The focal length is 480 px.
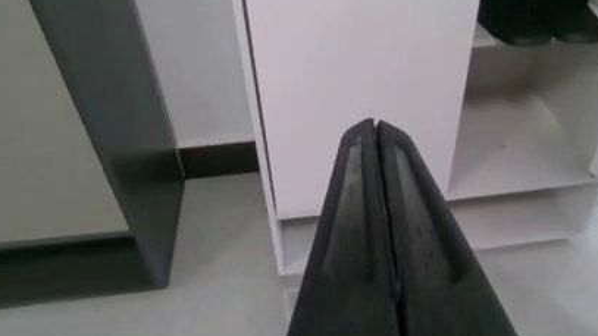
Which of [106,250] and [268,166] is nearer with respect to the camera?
[268,166]

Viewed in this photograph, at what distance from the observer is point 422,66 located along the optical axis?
0.525 m

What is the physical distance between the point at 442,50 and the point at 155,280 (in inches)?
19.82

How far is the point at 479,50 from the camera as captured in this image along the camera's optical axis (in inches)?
30.39

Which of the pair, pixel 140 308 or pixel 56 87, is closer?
pixel 56 87

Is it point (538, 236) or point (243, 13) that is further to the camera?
point (538, 236)

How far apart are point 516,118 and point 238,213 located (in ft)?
1.597

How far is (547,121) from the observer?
742mm

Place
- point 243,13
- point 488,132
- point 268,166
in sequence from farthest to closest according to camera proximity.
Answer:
point 488,132
point 268,166
point 243,13

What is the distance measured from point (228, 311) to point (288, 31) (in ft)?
1.371

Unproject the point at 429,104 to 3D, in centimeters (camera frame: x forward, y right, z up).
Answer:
(55.7, 15.3, 7.3)

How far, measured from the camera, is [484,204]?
0.771 metres

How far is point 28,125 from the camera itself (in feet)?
1.764

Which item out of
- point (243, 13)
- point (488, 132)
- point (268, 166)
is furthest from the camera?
point (488, 132)

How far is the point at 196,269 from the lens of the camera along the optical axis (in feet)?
2.517

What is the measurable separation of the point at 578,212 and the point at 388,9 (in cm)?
47.4

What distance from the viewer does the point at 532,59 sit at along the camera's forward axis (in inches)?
30.77

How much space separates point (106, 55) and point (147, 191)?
0.199 m

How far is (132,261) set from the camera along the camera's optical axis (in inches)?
28.91

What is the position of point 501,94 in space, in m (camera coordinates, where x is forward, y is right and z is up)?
(0.792, 0.341, 0.123)

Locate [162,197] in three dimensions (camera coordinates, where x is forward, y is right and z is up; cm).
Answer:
(76.7, -21.0, -4.6)

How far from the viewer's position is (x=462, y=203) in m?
0.774

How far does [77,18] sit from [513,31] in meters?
0.493
